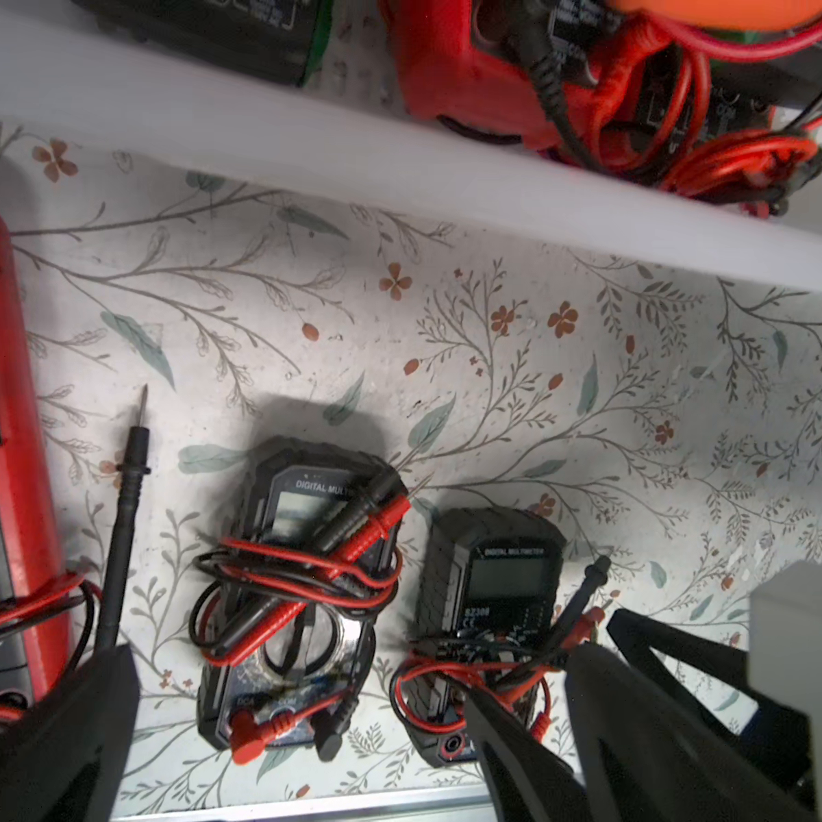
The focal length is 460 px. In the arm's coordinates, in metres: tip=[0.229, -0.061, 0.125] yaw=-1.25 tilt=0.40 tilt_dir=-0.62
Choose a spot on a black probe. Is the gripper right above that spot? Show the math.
Black probe: at (133, 466)
Spot straight below the gripper: (273, 502)
Gap right in the picture ≈ -0.047 m
Gap up in the picture ≈ 0.014 m
Picture right, in the arm's axes = (cos(yaw), sin(yaw)) = (cos(-1.25), sin(-1.25)) = (0.315, -0.949)
Picture up, in the arm's axes = (-sin(yaw), cos(yaw)) = (0.949, 0.315)
Move = gap right × picture right + gap up × picture up = -0.047 × (0.315, -0.949) + 0.014 × (0.949, 0.315) = (-0.002, 0.049) m
New position = tip + move = (0.229, -0.061) + (-0.002, 0.049) = (0.227, -0.012) m
Distance to move = √((-0.002)² + 0.049²) = 0.049 m
Lined up (within 0.02 m)? 0.049 ≥ 0.02, so no
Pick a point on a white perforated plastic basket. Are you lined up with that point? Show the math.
White perforated plastic basket: at (197, 127)
Spot straight below the gripper: (273, 502)
Gap right in the picture ≈ -0.021 m
Gap up in the picture ≈ 0.095 m
Picture right, in the arm's axes = (cos(yaw), sin(yaw)) = (cos(-1.25), sin(-1.25)) = (0.315, -0.949)
Picture up, in the arm's axes = (-sin(yaw), cos(yaw)) = (0.949, 0.315)
Move = gap right × picture right + gap up × picture up = -0.021 × (0.315, -0.949) + 0.095 × (0.949, 0.315) = (0.084, 0.050) m
New position = tip + move = (0.229, -0.061) + (0.084, 0.050) = (0.313, -0.011) m
Distance to move = √(0.084² + 0.050²) = 0.098 m
Lined up (within 0.02 m)? 0.098 ≥ 0.02, so no
